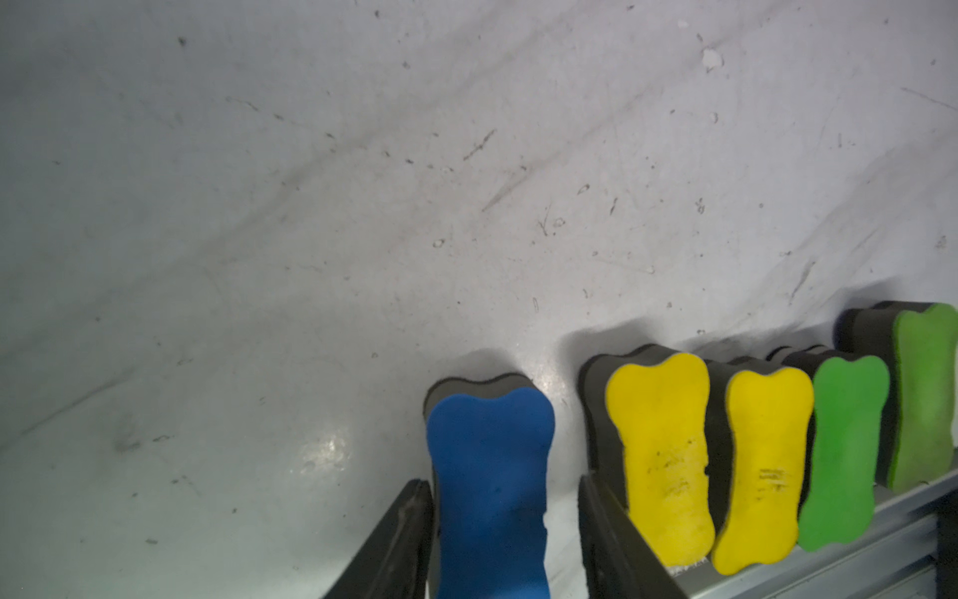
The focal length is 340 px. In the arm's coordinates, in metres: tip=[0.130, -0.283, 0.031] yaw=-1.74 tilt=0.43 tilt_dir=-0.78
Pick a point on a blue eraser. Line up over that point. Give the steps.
Blue eraser: at (489, 518)
Where the gripper would land: (495, 491)
Gap right in the image ≈ -0.004 m
Gap up in the image ≈ -0.003 m
Image right, in the arm's axes = (cos(yaw), sin(yaw)) = (cos(-1.74), sin(-1.74)) = (-0.168, -0.986)
Image up, in the arm's axes = (-sin(yaw), cos(yaw)) = (0.986, -0.168)
Move = gap right * image right + gap up * image up = -0.004 * (-0.168, -0.986) + (-0.003) * (0.986, -0.168) = (-0.002, 0.004) m
Target = tip + move = (0.130, -0.283) + (-0.002, 0.004) = (0.128, -0.279) m
Length of the move = sqrt((-0.002)^2 + 0.004^2) = 0.004 m
Lined up already (within 0.02 m)? 0.004 < 0.02, so yes
